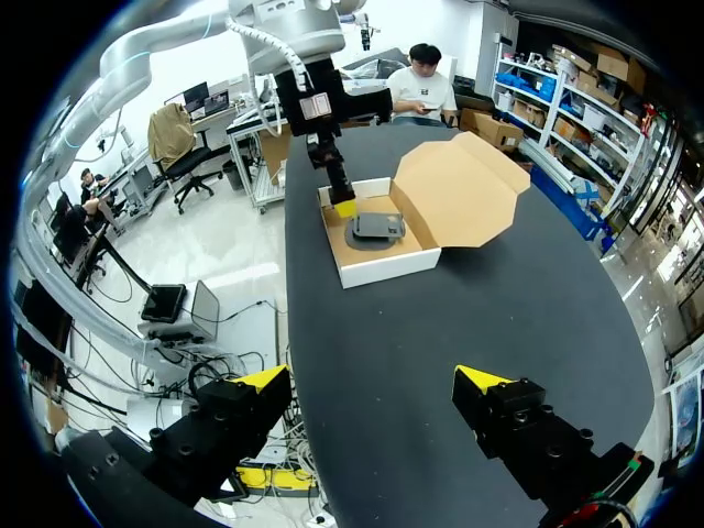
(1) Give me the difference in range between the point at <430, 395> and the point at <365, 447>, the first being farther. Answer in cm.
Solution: ~3.3 centimeters
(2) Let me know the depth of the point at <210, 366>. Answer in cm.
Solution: ~78.8 centimeters
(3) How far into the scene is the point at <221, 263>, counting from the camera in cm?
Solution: ~131.3 centimeters
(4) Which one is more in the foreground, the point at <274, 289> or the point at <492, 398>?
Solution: the point at <492, 398>
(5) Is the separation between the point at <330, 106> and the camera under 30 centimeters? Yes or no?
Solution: yes
